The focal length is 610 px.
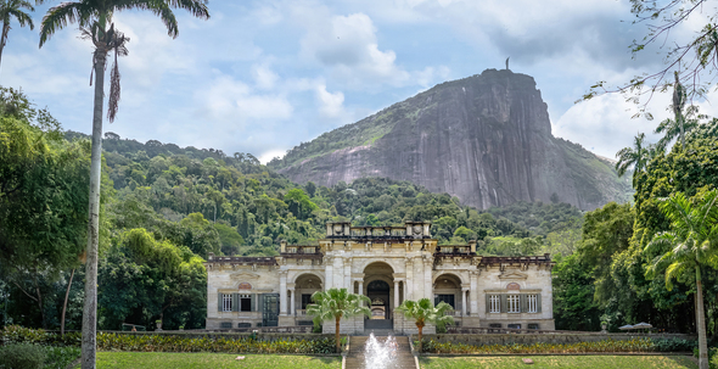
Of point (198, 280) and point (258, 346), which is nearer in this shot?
point (258, 346)

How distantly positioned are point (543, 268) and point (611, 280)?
4071 mm

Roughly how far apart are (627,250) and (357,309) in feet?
48.6

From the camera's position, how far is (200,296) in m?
42.7

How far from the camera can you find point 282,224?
3111 inches

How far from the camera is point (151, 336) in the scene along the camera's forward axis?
27885mm

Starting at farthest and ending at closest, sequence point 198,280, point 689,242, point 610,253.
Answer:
point 198,280 → point 610,253 → point 689,242

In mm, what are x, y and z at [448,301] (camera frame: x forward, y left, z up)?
(38705, -5813, -7588)

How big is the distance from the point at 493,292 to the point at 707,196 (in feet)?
67.5

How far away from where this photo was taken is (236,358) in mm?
25336

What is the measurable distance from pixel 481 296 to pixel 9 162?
88.3 ft

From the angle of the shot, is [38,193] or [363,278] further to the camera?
[363,278]

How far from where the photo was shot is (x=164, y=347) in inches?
1059

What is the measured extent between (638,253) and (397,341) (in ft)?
39.6

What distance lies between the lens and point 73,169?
2009 centimetres

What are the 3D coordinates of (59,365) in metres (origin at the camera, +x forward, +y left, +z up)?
(22.43, 10.82, -6.62)

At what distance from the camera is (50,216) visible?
18953mm

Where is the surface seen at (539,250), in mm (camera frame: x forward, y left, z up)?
(66174, -20082, -7339)

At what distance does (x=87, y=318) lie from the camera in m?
17.7

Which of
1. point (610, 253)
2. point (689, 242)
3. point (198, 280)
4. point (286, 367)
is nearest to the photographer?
point (689, 242)

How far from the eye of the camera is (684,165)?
2724 centimetres

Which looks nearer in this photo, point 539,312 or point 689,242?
point 689,242

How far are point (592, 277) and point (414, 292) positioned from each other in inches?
543
